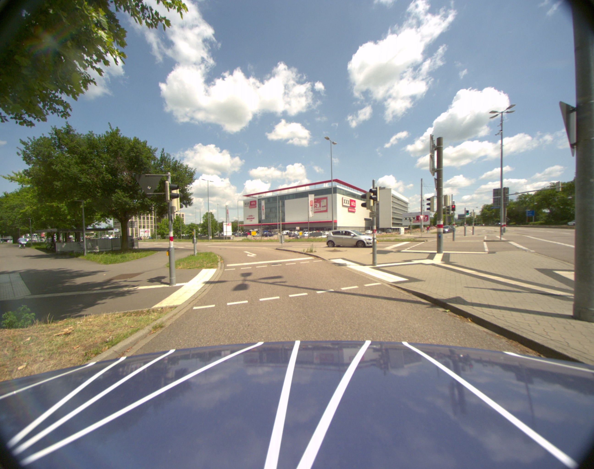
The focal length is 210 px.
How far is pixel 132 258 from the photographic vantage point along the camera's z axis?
589 inches

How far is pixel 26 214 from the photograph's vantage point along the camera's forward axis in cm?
3543

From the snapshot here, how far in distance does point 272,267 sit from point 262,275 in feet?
6.24

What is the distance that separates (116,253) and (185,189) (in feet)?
28.6

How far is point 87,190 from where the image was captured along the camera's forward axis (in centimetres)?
1767

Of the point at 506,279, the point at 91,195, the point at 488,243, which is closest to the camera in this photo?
the point at 506,279

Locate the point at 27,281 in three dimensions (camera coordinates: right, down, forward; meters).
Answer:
(-11.54, 1.90, 8.88)

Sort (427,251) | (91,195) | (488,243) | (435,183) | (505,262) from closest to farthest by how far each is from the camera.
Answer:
1. (505,262)
2. (435,183)
3. (427,251)
4. (488,243)
5. (91,195)

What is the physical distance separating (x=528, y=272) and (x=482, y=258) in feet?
11.7

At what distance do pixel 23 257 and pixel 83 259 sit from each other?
8.01 meters

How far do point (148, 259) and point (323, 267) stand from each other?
13.2 meters

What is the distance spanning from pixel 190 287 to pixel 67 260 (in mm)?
16628

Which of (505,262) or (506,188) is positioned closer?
(505,262)

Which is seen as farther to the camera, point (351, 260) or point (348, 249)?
point (348, 249)

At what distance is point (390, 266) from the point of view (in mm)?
9224

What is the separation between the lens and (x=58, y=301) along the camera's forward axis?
5984 mm

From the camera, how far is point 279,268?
32.1 feet

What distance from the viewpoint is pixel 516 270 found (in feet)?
23.3

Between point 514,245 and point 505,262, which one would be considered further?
point 514,245

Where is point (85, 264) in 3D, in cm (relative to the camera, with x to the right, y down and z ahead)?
(-1388, 182, 1363)

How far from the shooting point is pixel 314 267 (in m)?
9.72

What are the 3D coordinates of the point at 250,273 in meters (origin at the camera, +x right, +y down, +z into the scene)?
(-2.09, 1.57, 9.07)

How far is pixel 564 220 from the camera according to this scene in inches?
3115
